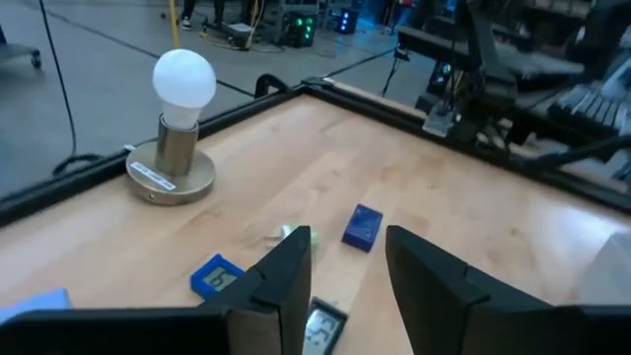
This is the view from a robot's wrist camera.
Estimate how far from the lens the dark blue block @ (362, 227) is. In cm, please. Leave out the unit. 36.9
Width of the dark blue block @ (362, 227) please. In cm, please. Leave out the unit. 3.4
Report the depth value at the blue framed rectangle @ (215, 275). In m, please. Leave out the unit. 0.280
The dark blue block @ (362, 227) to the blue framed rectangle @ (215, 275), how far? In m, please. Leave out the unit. 0.170
